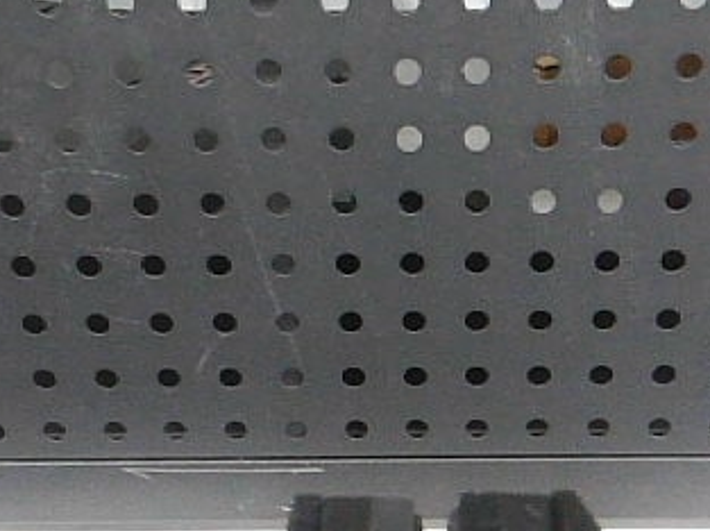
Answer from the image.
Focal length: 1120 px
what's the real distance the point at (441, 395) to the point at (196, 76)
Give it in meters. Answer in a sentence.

In the real scene, the point at (441, 395) and the point at (196, 76) are separated by 0.101m, point to point.

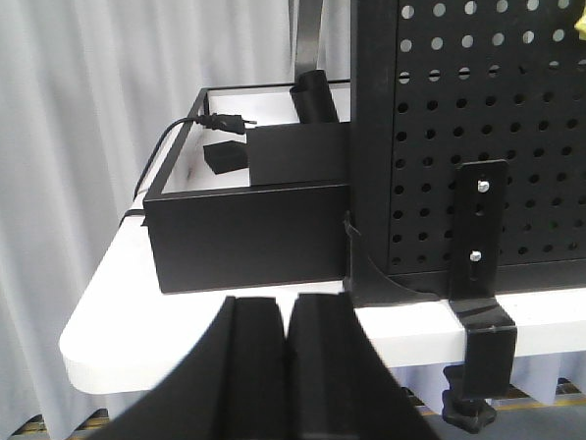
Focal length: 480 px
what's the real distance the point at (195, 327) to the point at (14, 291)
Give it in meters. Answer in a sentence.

In the real scene, the point at (195, 327) and the point at (14, 291) are separated by 0.966m, point to point.

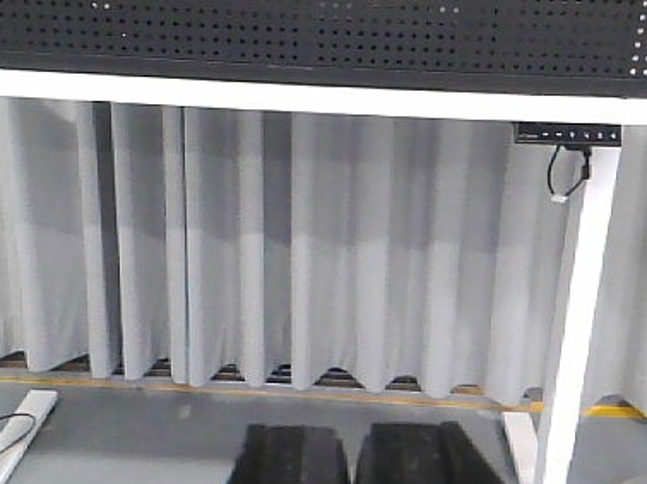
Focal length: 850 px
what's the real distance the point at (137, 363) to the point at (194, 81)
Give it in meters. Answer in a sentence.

In the real scene, the point at (137, 363) and the point at (194, 81) are separated by 1.085m, point to point.

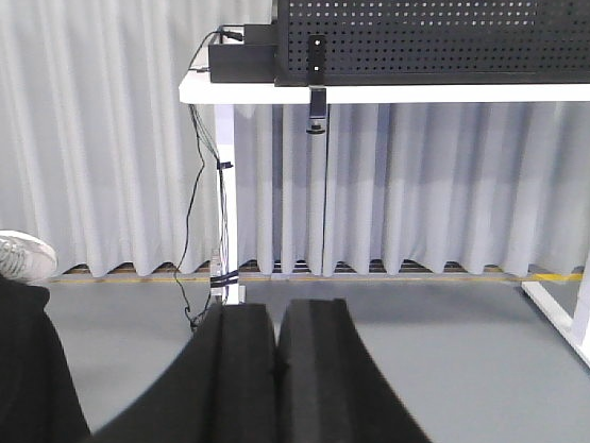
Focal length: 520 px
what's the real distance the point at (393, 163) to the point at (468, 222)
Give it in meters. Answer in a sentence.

In the real scene, the point at (393, 163) and the point at (468, 222) are separated by 0.382m, point to point.

